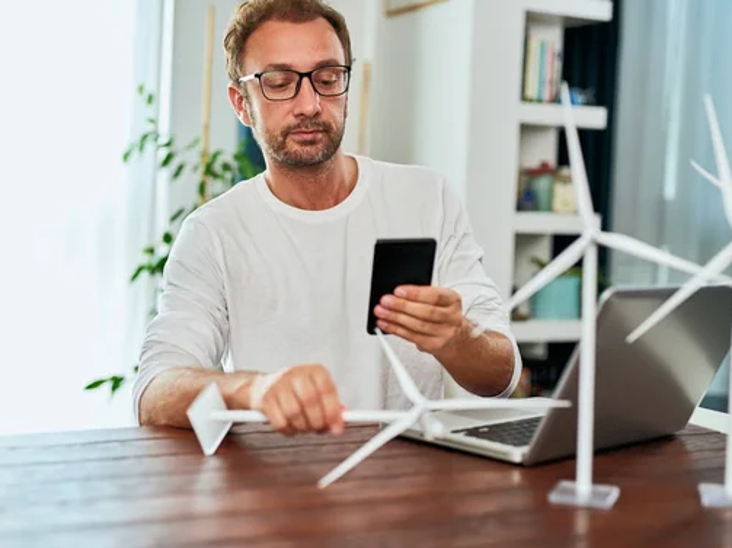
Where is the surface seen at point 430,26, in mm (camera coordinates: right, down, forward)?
(249, -963, 4112)

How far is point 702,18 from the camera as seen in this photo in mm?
4094

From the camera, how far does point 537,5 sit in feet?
13.0

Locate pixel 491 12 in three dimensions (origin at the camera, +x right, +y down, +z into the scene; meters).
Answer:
(0.46, -0.96, 3.89)

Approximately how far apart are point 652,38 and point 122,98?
2.10m

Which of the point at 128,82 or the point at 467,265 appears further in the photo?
the point at 128,82

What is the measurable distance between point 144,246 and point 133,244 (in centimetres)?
5

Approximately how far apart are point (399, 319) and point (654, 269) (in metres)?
3.00

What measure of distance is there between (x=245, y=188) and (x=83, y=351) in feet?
6.11

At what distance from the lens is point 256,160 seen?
413 cm

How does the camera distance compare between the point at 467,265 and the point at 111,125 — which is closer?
the point at 467,265

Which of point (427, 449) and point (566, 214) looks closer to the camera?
point (427, 449)

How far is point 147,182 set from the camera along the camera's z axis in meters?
3.94

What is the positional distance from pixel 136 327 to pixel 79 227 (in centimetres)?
43

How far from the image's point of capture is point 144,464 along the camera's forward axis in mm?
1327

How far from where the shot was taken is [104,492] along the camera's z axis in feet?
3.92

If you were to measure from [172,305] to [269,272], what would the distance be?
0.23 m

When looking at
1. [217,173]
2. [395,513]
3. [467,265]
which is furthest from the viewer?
[217,173]

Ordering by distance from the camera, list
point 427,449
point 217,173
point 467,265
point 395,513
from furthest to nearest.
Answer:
point 217,173 > point 467,265 > point 427,449 > point 395,513

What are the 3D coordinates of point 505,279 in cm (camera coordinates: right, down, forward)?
(53, 2, 400)

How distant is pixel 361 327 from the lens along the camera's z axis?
86.1 inches

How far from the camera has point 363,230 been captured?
2.24 meters

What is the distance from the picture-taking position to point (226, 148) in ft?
13.5
